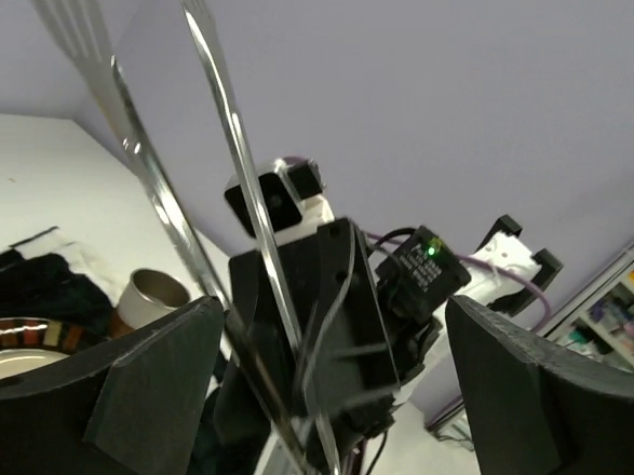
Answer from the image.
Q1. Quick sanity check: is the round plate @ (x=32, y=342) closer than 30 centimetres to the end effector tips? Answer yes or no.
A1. No

